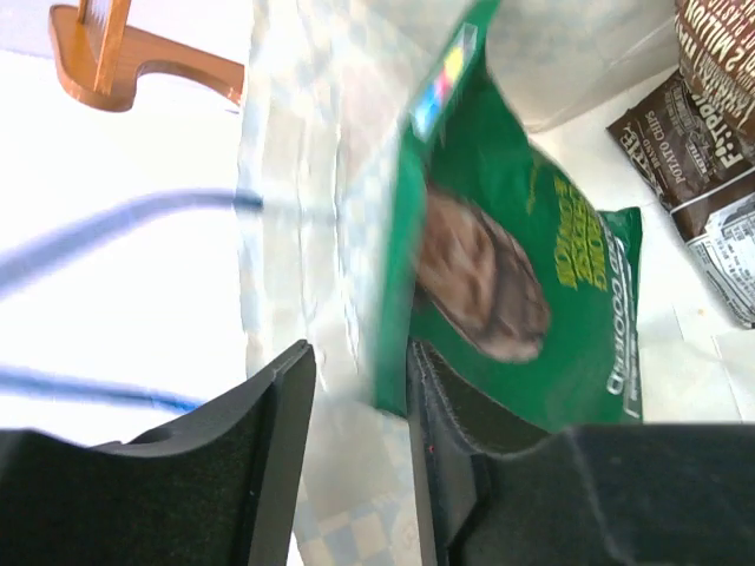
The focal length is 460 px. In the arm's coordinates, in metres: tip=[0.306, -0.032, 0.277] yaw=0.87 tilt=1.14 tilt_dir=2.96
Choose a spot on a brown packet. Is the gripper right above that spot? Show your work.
Brown packet: pixel (675, 138)
Where the gripper would land: (469, 337)
Offset right in the picture ≈ 0.031 m
Offset up in the picture ≈ 0.118 m
Picture right, in the arm's axes = (cos(yaw), sin(yaw)) = (cos(0.87), sin(0.87)) = (0.645, 0.764)
Picture up, in the arm's axes = (-sin(yaw), cos(yaw)) = (-0.764, 0.645)
Move = offset right * picture right + offset up * picture up = 0.031 * (0.645, 0.764) + 0.118 * (-0.764, 0.645) = (-0.070, 0.100) m
New position = tip + move = (0.306, -0.032) + (-0.070, 0.100) = (0.236, 0.068) m
Distance to move = sqrt((-0.070)^2 + 0.100^2) = 0.122 m
Lined up (within 0.02 m)? 0.122 >= 0.02, so no
